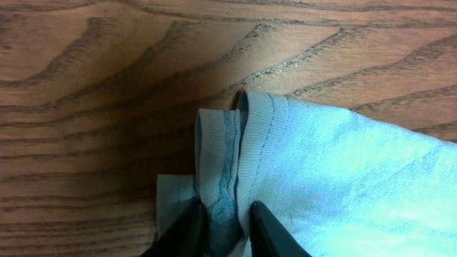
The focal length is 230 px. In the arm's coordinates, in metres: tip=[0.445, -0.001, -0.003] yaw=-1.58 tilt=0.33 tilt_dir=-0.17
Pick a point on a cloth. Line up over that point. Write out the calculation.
Cloth: at (351, 177)
Going straight down, the gripper lands at: (226, 211)
Error right in the image ≈ 0.053 m
Error up in the image ≈ 0.013 m
Image right, in the arm's axes = (cos(yaw), sin(yaw)) = (cos(-1.58), sin(-1.58)) = (-0.009, -1.000)
Image up, in the arm's axes = (-sin(yaw), cos(yaw)) = (1.000, -0.009)
Move = error right · image right + error up · image up = 0.053 · (-0.009, -1.000) + 0.013 · (1.000, -0.009) = (0.013, -0.053) m
Goal = tip + move = (0.445, -0.001) + (0.013, -0.053) = (0.458, -0.054) m
Length of the move = √(0.013² + (-0.053)²) = 0.055 m
Lined up already (within 0.02 m)? 0.055 ≥ 0.02, so no
